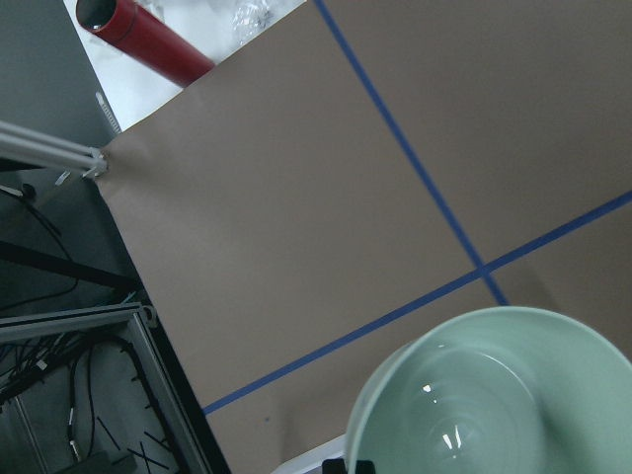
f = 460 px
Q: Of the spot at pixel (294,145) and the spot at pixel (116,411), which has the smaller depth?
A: the spot at pixel (294,145)
